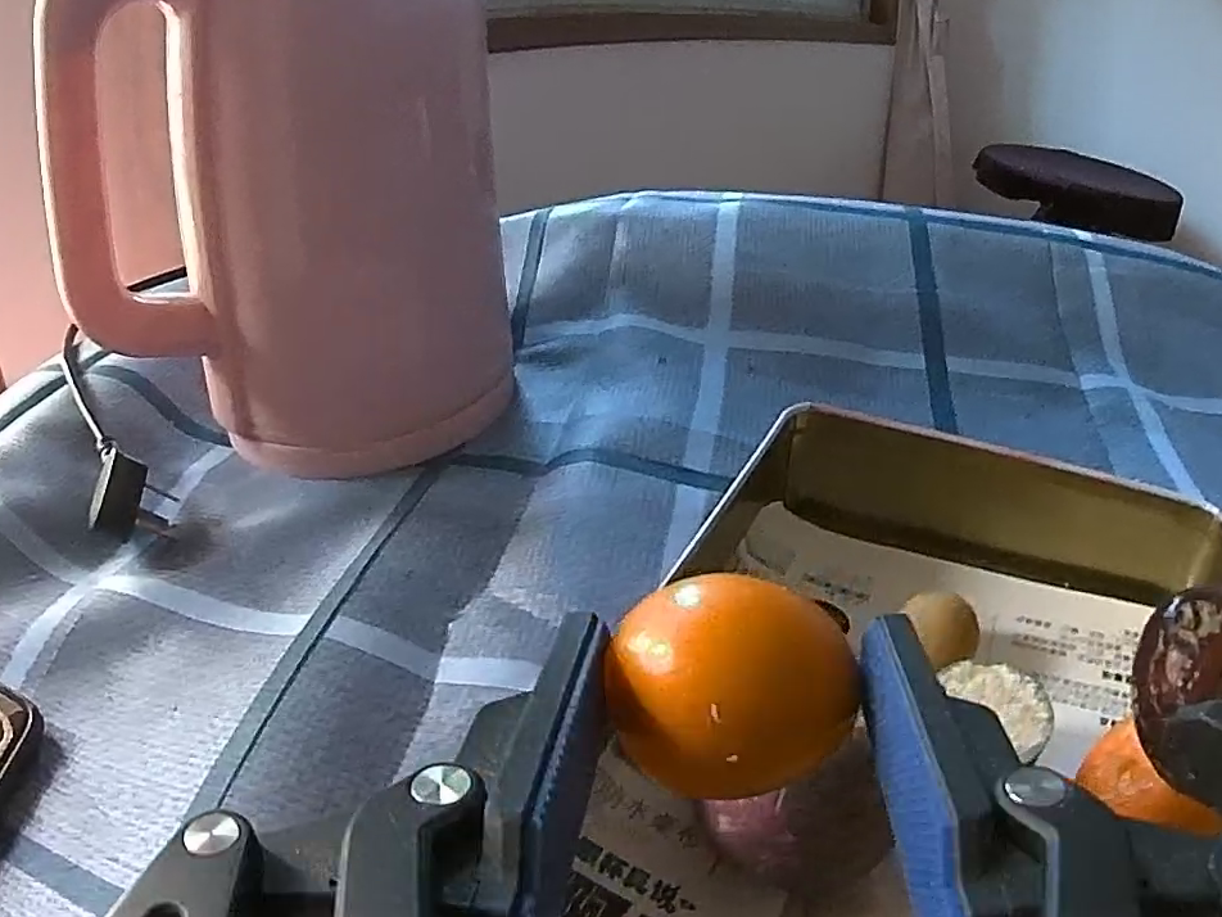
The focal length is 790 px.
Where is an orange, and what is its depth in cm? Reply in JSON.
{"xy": [732, 678], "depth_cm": 10.2}
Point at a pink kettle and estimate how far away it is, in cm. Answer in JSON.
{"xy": [325, 46], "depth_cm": 21.6}
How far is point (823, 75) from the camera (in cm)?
197.8
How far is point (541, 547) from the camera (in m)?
0.252
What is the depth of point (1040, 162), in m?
2.050
